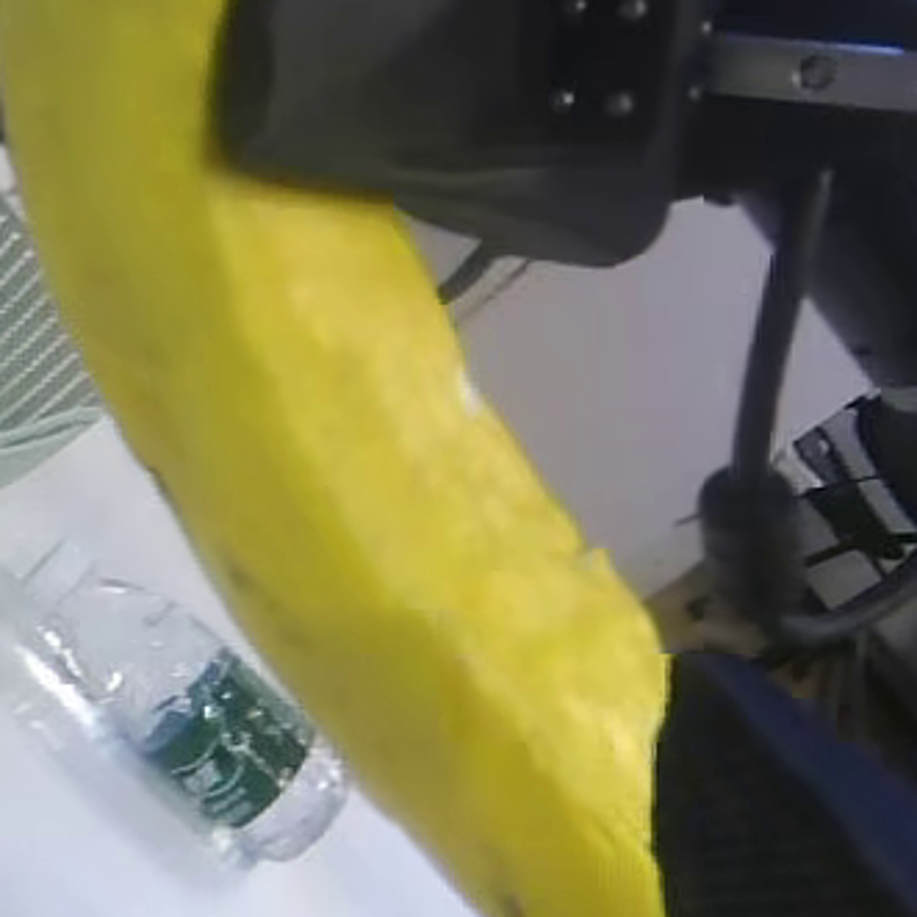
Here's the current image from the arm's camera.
Lining up with the banana near column 289, row 405 — what's the left/right and up/down move for the gripper? Right: 0.001m and up: 0.003m.
Along the tool's pointing axis, how far past the tip is the banana near column 289, row 405? 0.072m.
